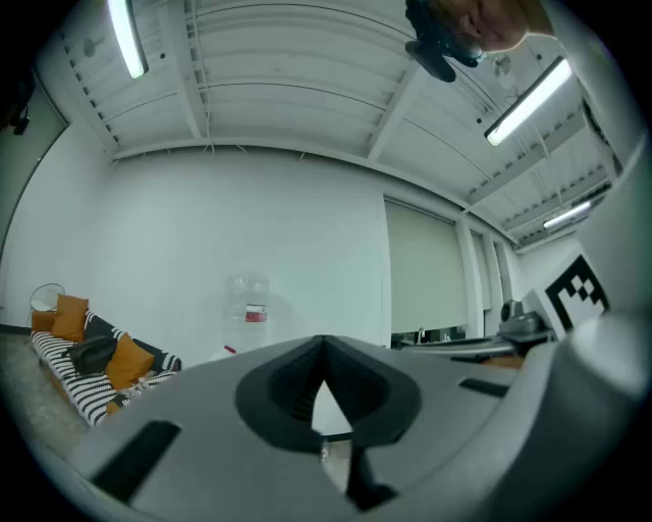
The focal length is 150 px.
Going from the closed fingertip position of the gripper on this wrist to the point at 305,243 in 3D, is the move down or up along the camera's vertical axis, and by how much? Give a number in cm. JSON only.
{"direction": "up", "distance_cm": 19.8}

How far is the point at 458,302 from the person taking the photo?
170.2cm

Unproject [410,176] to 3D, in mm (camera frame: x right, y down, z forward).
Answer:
(1035, -1026, 1601)

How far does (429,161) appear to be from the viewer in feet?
4.974

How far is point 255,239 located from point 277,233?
186mm

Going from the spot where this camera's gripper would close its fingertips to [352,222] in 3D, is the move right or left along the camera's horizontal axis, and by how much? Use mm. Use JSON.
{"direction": "right", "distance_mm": 255}

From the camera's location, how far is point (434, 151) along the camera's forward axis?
136.5 centimetres

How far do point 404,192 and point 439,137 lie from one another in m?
0.785

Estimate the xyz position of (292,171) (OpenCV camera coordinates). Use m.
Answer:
(-0.337, -0.929, 1.453)

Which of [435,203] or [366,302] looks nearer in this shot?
[366,302]

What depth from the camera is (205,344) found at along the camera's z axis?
0.861 m

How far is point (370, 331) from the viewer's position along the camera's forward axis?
1.154 m

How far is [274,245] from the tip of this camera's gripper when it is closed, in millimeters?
1169

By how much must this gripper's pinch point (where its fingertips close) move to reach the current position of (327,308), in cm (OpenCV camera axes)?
(0.9, 31.0, 102.7)

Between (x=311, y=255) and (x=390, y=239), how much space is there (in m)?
0.990

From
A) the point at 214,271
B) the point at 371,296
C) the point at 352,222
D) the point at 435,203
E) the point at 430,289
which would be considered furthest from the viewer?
the point at 435,203

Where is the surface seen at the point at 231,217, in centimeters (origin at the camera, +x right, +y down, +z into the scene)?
(-80.2, -37.0, 117.4)

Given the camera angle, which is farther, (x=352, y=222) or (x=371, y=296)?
(x=352, y=222)

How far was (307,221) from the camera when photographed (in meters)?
1.314

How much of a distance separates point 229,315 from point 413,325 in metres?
1.661

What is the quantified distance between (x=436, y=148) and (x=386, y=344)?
2177 mm

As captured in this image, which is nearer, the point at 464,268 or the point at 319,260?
the point at 319,260

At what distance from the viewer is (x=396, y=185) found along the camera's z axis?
1.756m

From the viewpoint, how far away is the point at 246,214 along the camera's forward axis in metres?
1.210

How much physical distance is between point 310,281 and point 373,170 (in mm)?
1596

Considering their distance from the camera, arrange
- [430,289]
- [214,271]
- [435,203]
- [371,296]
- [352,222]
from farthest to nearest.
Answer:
1. [435,203]
2. [430,289]
3. [352,222]
4. [371,296]
5. [214,271]

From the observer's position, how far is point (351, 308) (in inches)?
46.41
